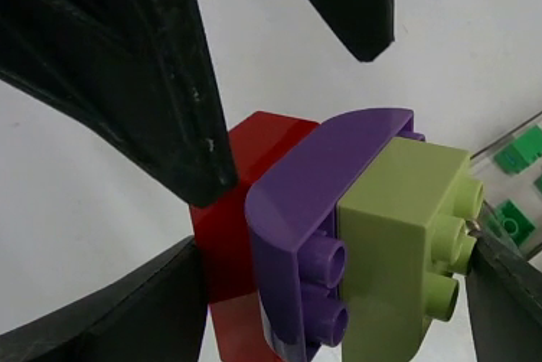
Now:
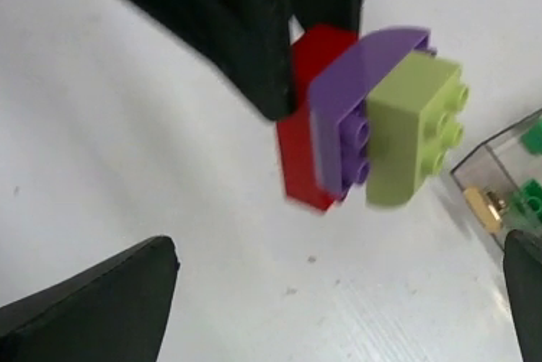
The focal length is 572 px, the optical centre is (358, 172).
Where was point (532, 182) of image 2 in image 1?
[507, 203]
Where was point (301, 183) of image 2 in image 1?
moved
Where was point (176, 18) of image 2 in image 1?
moved
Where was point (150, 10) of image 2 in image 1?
moved
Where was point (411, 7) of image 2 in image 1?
hidden
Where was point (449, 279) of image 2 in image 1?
hidden
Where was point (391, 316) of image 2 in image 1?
hidden
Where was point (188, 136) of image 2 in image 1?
hidden
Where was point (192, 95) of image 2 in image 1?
hidden
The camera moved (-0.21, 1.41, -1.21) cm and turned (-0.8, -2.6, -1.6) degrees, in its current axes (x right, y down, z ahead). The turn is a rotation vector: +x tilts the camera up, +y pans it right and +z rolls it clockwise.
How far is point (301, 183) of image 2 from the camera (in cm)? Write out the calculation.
In image 1: it moved, so can't triangulate
Estimated depth ≈ 21.3 cm
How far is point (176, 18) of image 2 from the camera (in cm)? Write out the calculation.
In image 1: it moved, so can't triangulate
Estimated depth ≈ 17.9 cm
